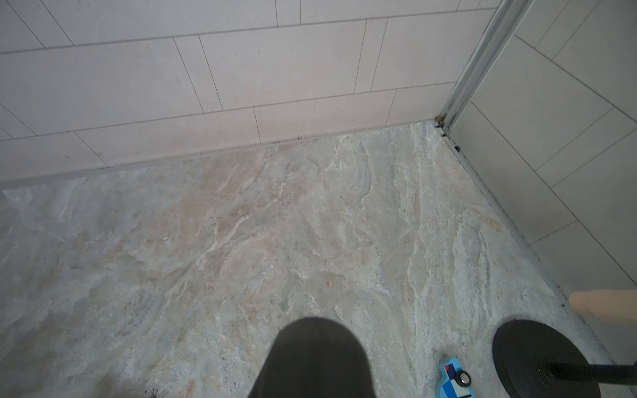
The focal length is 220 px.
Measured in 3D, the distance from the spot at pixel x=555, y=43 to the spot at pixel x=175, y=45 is 589 mm.
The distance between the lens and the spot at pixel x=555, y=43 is 348 mm.
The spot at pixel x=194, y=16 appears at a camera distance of 324 mm.
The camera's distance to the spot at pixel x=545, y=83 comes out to 369 mm.
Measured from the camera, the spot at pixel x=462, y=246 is 387 mm away.
